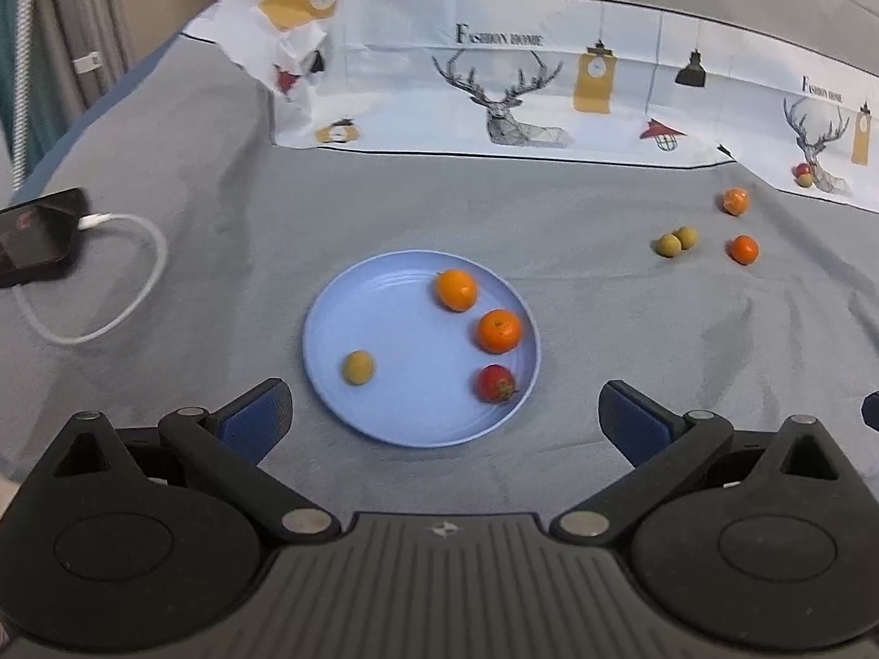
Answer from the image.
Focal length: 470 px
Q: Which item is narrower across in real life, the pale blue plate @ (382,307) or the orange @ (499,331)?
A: orange
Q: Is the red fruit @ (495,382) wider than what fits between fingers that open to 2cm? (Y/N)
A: Y.
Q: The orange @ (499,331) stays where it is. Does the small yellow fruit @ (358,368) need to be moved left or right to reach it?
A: right
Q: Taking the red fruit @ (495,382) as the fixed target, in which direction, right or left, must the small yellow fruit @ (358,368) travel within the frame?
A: right
